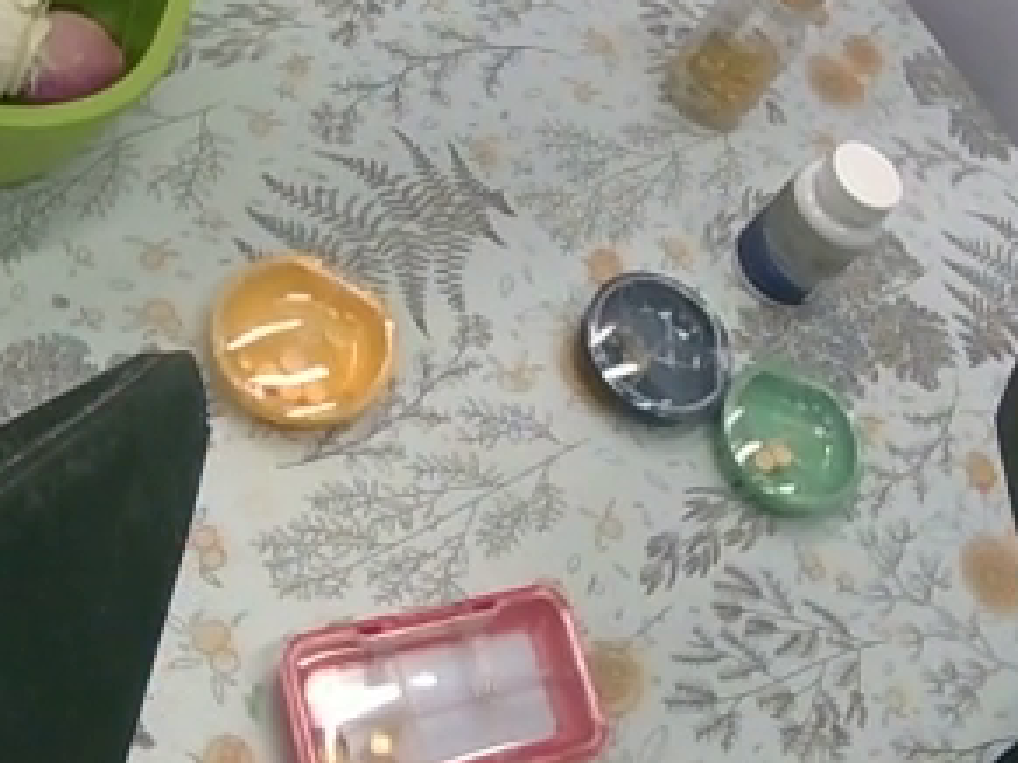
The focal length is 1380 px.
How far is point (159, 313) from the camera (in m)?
0.542
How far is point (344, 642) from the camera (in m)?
0.489
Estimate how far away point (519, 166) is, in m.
0.669
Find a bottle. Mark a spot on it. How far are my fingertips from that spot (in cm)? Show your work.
Where the fingertips would meet: pixel (603, 392), depth ~ 14.9 cm
Bottle: pixel (827, 215), depth ~ 64.4 cm
Ahead = object depth - fingertip depth = 64.4 - 14.9 = 49.5 cm
Right of the fingertips ~ 10.0 cm
Down from the fingertips ~ -2.3 cm
Straight-line distance = sqrt(ahead**2 + right**2 + down**2) = sqrt(49.5**2 + 10.0**2 + (-2.3)**2) = 50.6 cm
